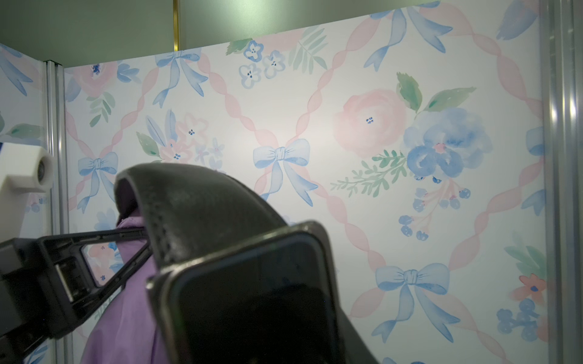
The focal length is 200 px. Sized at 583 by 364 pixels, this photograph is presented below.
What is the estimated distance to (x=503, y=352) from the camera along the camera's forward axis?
1.366 ft

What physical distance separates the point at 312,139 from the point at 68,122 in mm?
744

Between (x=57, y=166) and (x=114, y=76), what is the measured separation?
0.31 m

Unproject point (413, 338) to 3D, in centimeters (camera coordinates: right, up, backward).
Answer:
(29.6, -32.2, -44.8)

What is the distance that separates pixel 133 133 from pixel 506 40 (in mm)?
906

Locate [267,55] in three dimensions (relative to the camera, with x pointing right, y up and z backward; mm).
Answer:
(-27, 298, -513)

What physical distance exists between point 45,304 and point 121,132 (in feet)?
1.92

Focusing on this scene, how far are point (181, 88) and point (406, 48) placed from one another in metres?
0.56

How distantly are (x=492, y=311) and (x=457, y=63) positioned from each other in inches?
19.18

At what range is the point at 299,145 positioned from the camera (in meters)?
0.50

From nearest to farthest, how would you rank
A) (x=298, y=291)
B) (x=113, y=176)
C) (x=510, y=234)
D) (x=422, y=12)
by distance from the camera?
1. (x=298, y=291)
2. (x=510, y=234)
3. (x=422, y=12)
4. (x=113, y=176)

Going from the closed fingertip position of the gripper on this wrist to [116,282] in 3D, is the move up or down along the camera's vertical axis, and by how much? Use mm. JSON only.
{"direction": "down", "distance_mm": 25}

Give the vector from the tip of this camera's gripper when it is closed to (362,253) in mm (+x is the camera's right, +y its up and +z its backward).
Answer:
(191, -104, -374)

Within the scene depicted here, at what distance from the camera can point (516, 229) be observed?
0.41 m

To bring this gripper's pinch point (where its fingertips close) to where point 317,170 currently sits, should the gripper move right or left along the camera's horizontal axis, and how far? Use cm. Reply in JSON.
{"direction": "right", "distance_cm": 9.1}

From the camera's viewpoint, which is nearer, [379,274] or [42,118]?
[379,274]

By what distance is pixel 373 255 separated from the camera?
18.29 inches

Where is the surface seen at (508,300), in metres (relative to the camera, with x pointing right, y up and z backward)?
(0.469, -0.225, -0.415)

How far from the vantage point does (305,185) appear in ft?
1.62

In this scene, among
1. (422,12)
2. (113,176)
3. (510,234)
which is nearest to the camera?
(510,234)

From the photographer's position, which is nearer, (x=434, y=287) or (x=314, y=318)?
(x=314, y=318)

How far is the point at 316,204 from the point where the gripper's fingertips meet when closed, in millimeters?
404

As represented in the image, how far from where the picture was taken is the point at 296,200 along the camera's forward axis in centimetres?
49.8

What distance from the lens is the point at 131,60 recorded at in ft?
1.93

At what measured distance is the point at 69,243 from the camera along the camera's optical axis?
0.500 ft

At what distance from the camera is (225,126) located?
1.748 ft
